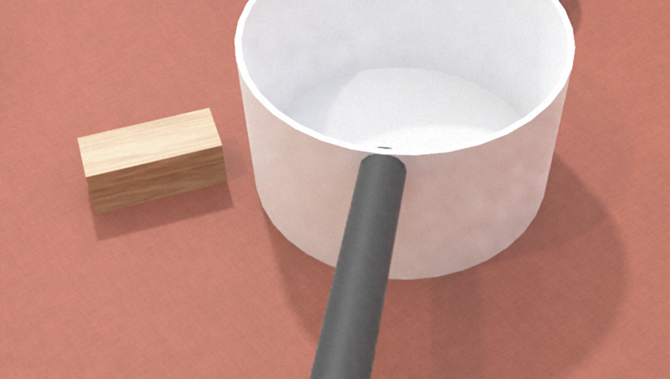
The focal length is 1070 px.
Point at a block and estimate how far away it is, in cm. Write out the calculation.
Location: (152, 160)
Edge pixels: (86, 175), (221, 144)
Apparent span = sqrt((221 - 86)**2 + (175 - 144)**2) = 139 px
Actual span ~ 7.3 cm
Depth = focal length * actual span / apparent span = 1070 * 7.3 / 139 = 56.2 cm
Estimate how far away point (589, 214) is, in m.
0.582
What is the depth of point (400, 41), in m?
0.647
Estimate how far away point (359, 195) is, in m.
0.463
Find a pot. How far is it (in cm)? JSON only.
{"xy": [404, 103], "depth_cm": 63.9}
